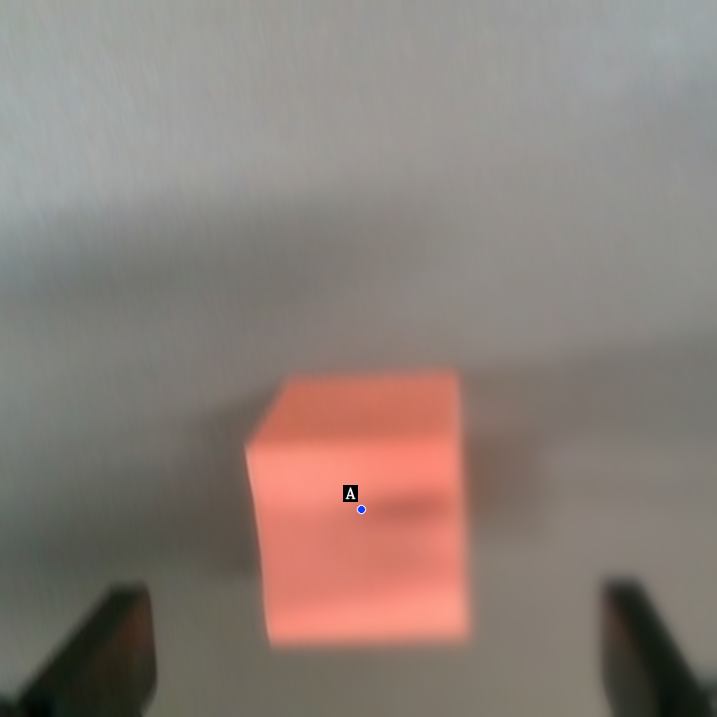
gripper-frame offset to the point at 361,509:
left by 0.2 inches, up by 0.3 inches and forward by 1.3 inches
